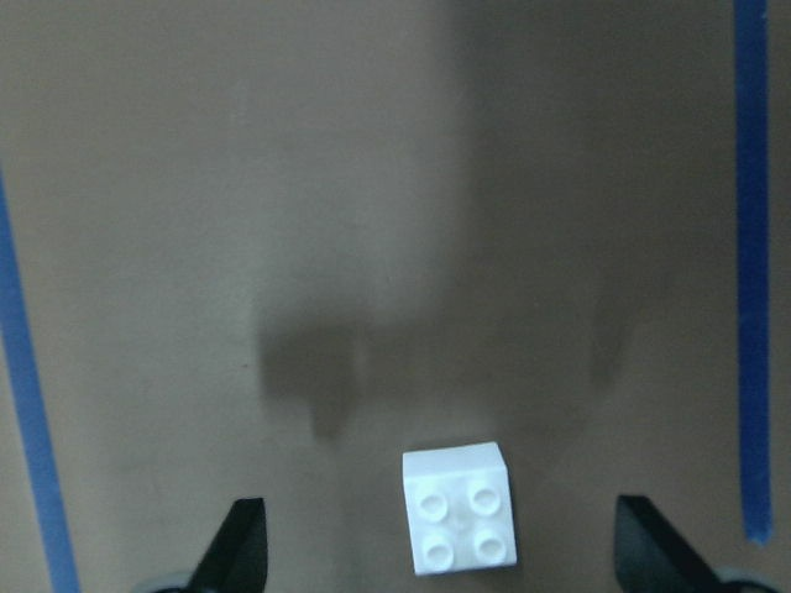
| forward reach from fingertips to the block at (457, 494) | 1.1 cm |
